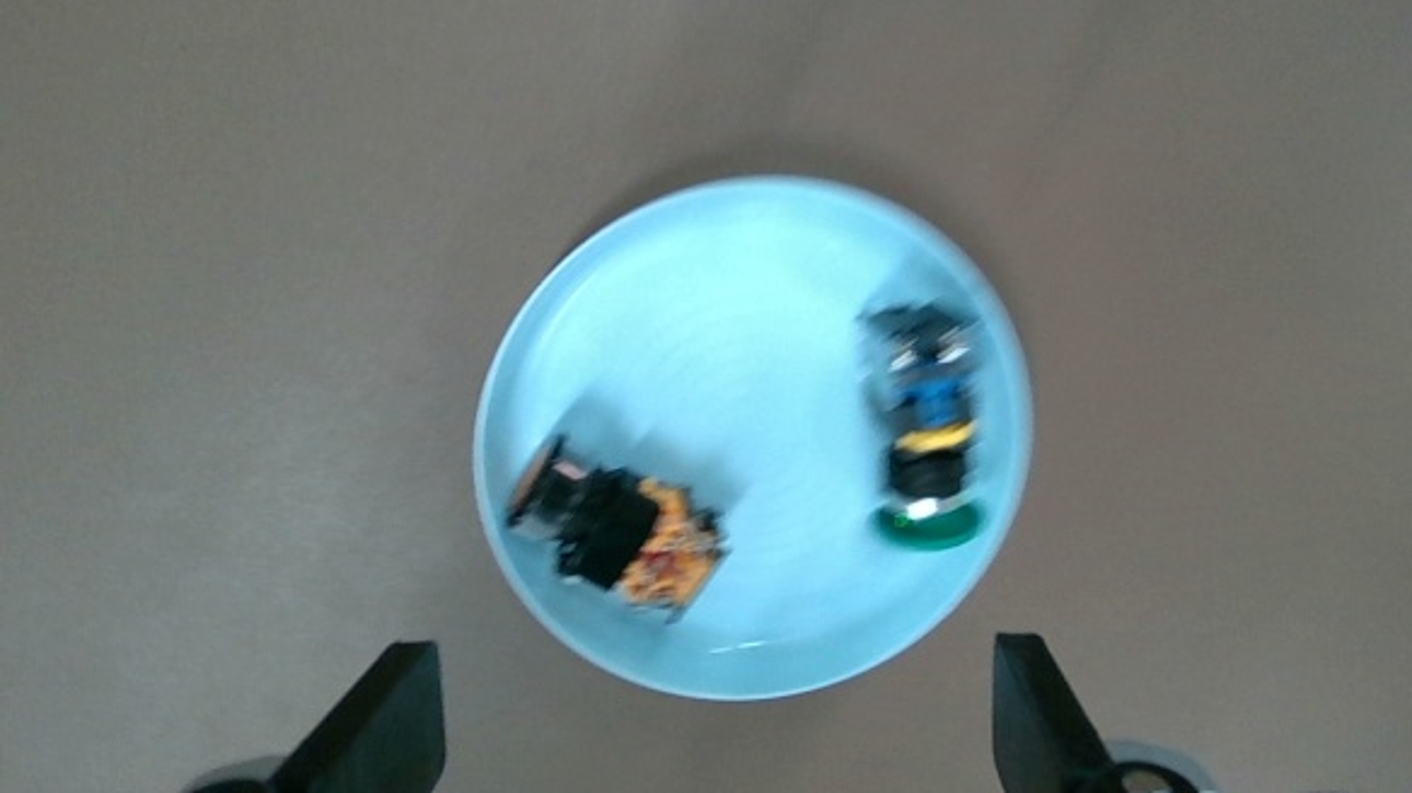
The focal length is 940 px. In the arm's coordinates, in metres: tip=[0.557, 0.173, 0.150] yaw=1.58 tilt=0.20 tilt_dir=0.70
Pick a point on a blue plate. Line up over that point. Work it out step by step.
Blue plate: at (690, 344)
Going straight down, the gripper lands at: (688, 373)
Gap right in the picture ≈ 0.001 m
Gap up in the picture ≈ 0.011 m
Picture right, in the arm's axes = (cos(yaw), sin(yaw)) = (cos(1.58), sin(1.58)) = (-0.009, 1.000)
Picture up, in the arm's axes = (-sin(yaw), cos(yaw)) = (-1.000, -0.009)
Move = gap right × picture right + gap up × picture up = 0.001 × (-0.009, 1.000) + 0.011 × (-1.000, -0.009) = (-0.011, 0.001) m
New position = tip + move = (0.557, 0.173) + (-0.011, 0.001) = (0.546, 0.174) m
Distance to move = √((-0.011)² + 0.001²) = 0.011 m
Lined up before moving (within 0.02 m)? 0.011 < 0.02, so yes
